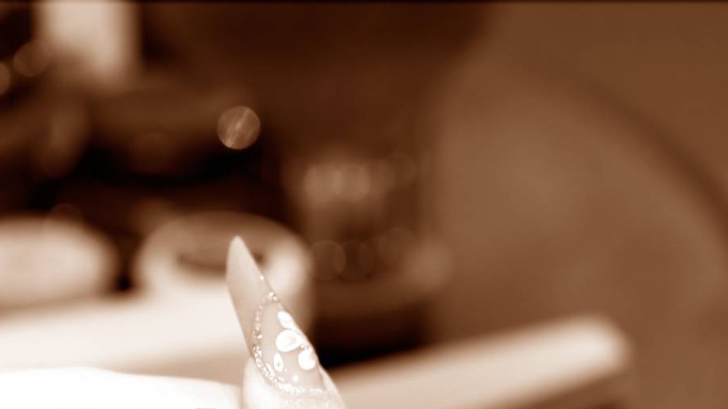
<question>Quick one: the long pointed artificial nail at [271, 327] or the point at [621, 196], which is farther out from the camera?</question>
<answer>the point at [621, 196]</answer>
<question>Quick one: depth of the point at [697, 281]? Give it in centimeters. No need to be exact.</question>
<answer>approx. 52 cm</answer>
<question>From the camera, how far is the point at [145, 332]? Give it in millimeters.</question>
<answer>approx. 451 mm</answer>
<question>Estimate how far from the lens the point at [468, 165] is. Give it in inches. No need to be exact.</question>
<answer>approx. 23 in</answer>
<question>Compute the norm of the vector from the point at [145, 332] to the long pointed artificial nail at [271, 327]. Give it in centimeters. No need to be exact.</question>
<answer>approx. 14 cm</answer>
